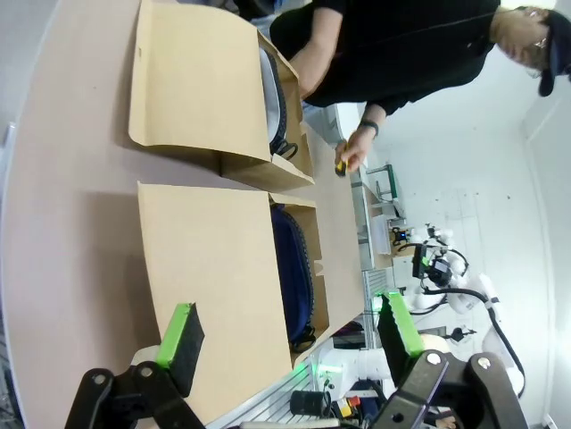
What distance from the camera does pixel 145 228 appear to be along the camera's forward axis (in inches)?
9.98

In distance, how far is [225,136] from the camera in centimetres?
37.8

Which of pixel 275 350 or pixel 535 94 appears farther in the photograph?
pixel 535 94

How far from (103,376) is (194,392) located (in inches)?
8.40

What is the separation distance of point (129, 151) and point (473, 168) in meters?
3.968

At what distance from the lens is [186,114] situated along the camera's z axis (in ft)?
1.151

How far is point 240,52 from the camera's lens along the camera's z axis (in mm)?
421

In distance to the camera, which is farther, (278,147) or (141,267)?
(278,147)

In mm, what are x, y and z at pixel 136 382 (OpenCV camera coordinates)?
(-47, 52, 86)

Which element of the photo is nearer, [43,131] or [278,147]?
[43,131]

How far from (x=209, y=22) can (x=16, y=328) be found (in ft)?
1.395

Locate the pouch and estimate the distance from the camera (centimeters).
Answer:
(293, 278), 46.9 centimeters

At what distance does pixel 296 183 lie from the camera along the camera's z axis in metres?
0.608

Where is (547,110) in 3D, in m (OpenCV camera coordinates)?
(2.954, -1.225, 2.633)

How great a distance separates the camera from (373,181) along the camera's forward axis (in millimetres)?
2421

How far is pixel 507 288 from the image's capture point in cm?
303.3

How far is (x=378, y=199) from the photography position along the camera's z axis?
8.013 ft

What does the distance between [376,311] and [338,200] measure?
1.219 meters

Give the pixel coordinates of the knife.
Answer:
(339, 166)
